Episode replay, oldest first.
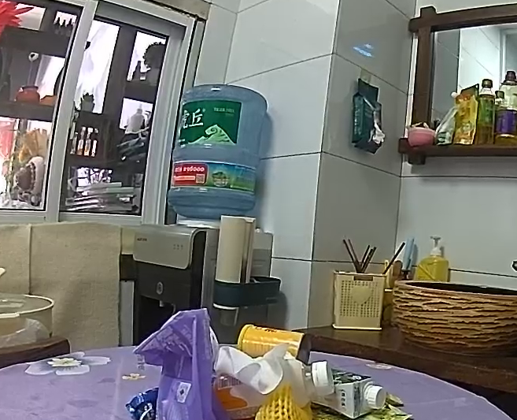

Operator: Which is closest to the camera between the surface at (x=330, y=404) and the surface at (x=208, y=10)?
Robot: The surface at (x=330, y=404)
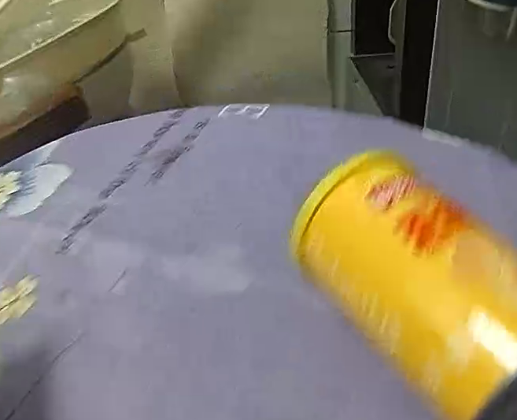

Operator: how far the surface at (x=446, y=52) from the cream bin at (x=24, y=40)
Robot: 55 centimeters
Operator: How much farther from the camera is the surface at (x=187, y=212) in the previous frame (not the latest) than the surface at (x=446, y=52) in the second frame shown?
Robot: 82 centimeters
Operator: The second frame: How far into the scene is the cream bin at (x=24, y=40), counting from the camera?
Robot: 57 centimeters
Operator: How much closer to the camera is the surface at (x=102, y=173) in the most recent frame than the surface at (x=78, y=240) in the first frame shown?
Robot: 99 centimeters
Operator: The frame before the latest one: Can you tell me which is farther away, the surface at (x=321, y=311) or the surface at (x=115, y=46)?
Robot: The surface at (x=115, y=46)
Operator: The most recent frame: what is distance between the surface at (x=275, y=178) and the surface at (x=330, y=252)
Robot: 13 centimeters
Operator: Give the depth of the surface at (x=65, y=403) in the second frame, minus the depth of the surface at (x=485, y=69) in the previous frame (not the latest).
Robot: -117 centimeters
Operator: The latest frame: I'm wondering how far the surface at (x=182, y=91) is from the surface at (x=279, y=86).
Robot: 19 centimeters
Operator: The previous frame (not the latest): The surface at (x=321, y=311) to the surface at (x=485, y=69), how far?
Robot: 92 centimeters
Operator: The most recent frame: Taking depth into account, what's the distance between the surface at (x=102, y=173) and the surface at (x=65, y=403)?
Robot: 19 centimeters
